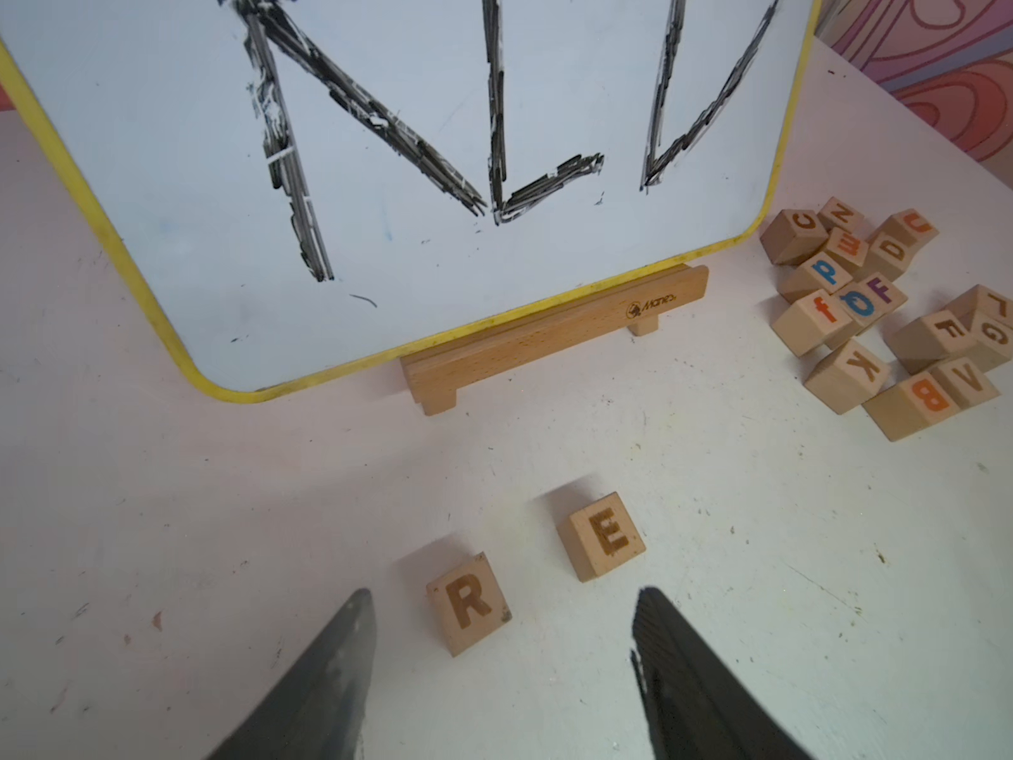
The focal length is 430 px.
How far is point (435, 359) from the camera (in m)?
0.208
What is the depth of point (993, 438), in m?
0.295
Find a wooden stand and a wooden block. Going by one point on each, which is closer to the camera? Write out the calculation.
Wooden stand: at (437, 370), depth: about 20.7 cm
Wooden block: at (467, 597), depth: about 18.7 cm
Comparison: 18.7 < 20.7
Closer: wooden block
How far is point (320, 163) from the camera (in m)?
0.163
